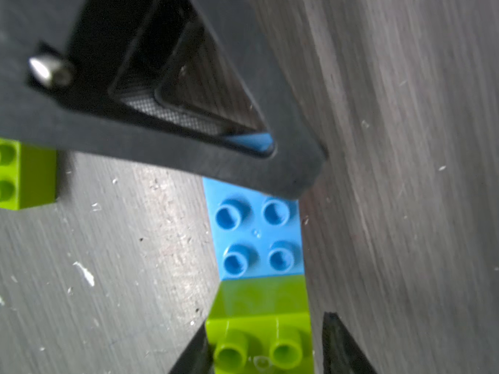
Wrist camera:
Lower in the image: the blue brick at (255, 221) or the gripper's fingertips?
The gripper's fingertips.

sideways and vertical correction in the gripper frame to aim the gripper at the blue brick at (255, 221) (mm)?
Left by 10mm; up by 38mm.

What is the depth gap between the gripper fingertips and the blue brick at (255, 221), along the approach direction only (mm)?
About 10mm.

